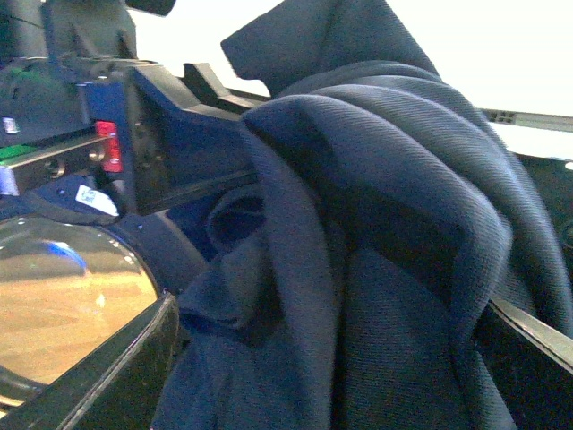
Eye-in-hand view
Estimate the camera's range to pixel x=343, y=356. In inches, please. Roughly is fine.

4 in.

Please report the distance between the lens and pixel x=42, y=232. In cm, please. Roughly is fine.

54 cm.

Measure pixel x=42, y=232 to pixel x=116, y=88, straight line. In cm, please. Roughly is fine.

53 cm.

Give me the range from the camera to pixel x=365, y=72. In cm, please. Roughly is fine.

14 cm.

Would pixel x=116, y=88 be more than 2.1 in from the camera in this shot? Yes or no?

Yes.

